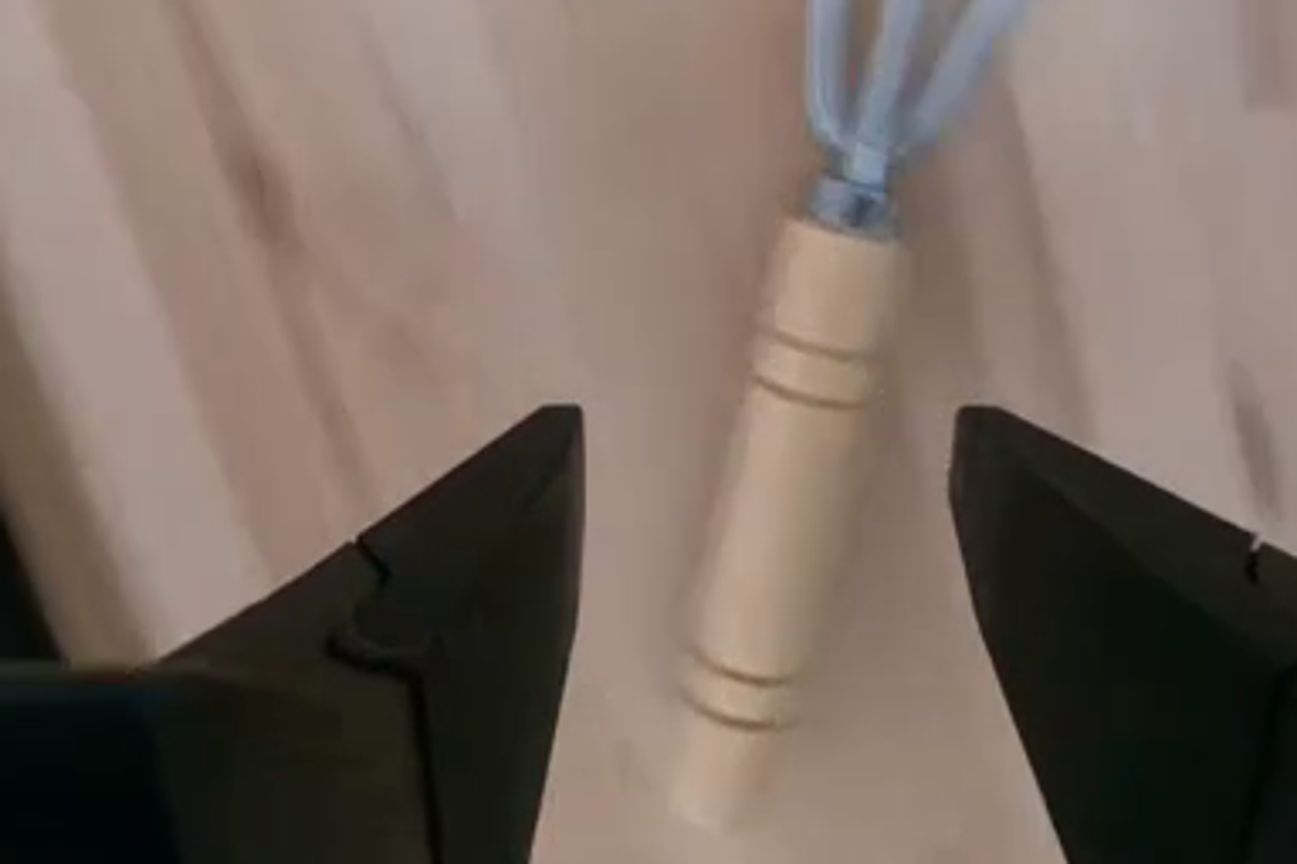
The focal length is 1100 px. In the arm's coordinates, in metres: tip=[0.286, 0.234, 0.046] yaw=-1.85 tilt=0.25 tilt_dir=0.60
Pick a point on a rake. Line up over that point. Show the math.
Rake: at (777, 499)
Spot straight below the gripper: (813, 351)
Error right in the picture ≈ -0.005 m
Error up in the picture ≈ -0.023 m
Picture right, in the arm's axes = (cos(yaw), sin(yaw)) = (cos(-1.85), sin(-1.85)) = (-0.276, -0.961)
Picture up, in the arm's axes = (-sin(yaw), cos(yaw)) = (0.961, -0.276)
Move = error right × picture right + error up × picture up = -0.005 × (-0.276, -0.961) + (-0.023) × (0.961, -0.276) = (-0.021, 0.011) m
Goal = tip + move = (0.286, 0.234) + (-0.021, 0.011) = (0.265, 0.245) m
Length of the move = √((-0.021)² + 0.011²) = 0.024 m
Lined up before the move (within 0.02 m)? 0.024 ≥ 0.02, so no
